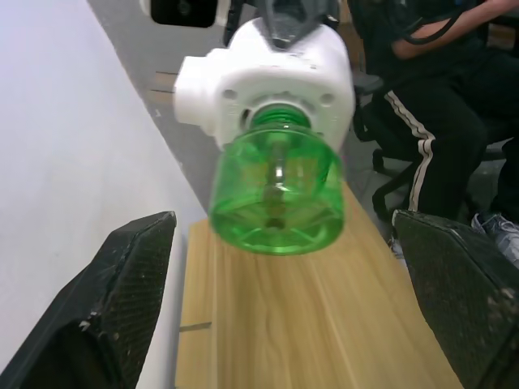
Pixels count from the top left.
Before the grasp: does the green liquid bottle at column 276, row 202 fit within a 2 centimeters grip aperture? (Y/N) N
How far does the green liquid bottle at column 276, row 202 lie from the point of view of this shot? Approx. 10 centimeters
